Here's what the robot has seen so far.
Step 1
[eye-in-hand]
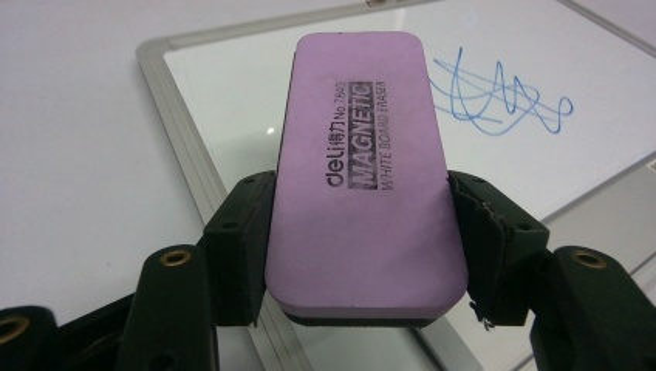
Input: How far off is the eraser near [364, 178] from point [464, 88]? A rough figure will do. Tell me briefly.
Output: They're about 8 inches apart.
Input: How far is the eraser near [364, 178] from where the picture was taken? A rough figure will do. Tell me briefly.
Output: Somewhere near 4 inches.
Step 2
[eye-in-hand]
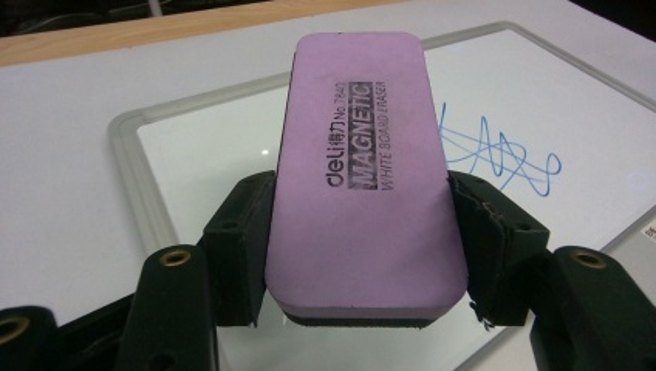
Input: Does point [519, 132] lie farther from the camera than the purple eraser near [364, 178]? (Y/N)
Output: Y
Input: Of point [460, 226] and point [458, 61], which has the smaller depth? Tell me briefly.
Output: Point [460, 226] sits closer.
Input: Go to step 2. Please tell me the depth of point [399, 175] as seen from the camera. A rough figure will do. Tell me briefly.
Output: About 4 inches from the camera.
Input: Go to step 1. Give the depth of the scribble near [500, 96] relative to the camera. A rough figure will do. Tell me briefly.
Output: Depth: 10 inches.
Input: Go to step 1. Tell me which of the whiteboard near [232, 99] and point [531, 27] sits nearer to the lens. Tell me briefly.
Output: Should be the whiteboard near [232, 99].
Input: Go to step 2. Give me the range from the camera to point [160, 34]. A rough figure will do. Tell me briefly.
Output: It's about 14 inches away.
